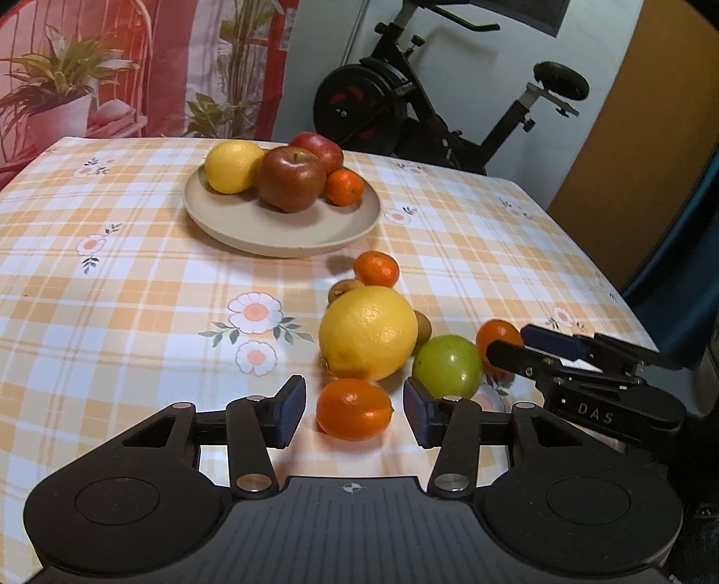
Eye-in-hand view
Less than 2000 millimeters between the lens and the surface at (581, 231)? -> Yep
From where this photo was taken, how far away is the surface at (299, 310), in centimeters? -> It's 24.5 centimeters away.
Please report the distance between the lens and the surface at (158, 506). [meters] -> The depth is 0.047 meters.
